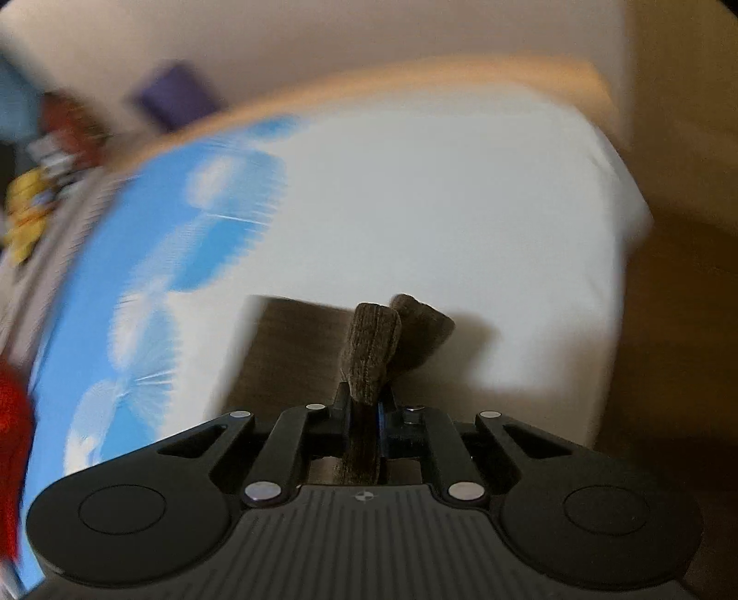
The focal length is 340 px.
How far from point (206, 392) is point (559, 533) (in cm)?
35.1

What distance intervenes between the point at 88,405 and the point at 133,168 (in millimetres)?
847

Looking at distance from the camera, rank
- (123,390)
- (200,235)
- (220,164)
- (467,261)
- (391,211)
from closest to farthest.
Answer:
(467,261), (391,211), (123,390), (200,235), (220,164)

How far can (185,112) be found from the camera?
0.891 m

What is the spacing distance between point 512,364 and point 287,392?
0.561 ft

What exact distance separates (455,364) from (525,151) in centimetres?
21.4

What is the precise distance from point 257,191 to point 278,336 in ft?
0.849

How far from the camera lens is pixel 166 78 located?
0.796 meters

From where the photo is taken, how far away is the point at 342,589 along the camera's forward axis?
1.39 inches

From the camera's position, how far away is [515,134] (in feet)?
0.952

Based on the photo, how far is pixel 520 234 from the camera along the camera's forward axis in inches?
9.95

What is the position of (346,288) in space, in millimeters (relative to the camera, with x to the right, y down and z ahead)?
(-19, -20, 308)

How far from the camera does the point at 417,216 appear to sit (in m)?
0.306

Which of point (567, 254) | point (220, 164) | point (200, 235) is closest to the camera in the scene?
point (567, 254)

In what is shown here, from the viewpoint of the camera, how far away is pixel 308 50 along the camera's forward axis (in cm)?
72.4

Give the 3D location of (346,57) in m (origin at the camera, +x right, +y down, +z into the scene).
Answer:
(-0.054, -0.658, 0.721)

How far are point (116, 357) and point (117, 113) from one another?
1.060 m

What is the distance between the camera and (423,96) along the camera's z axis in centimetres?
36.0

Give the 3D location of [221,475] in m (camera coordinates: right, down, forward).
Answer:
(-0.031, 0.036, 0.064)

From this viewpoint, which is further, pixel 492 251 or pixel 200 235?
pixel 200 235

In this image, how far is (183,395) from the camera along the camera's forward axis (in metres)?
0.339

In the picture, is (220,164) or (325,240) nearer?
(325,240)

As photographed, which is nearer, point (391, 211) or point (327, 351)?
point (327, 351)
